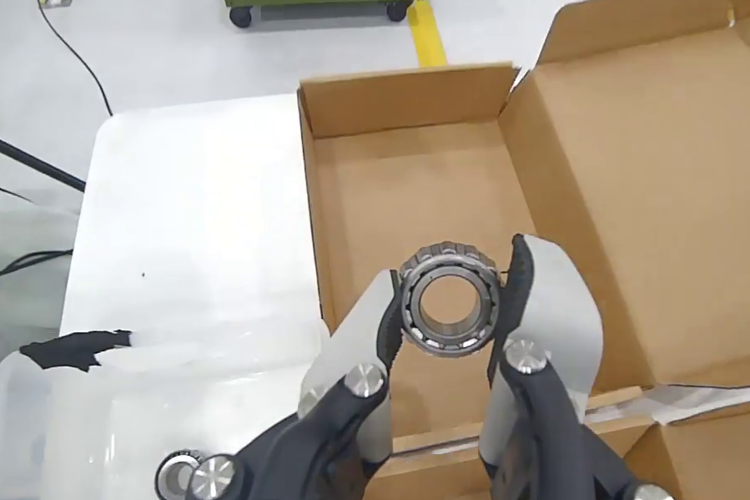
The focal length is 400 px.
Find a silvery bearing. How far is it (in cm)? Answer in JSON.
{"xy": [450, 341], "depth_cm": 12.6}
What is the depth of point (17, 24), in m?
1.198
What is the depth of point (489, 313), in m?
0.125
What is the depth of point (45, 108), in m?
1.079
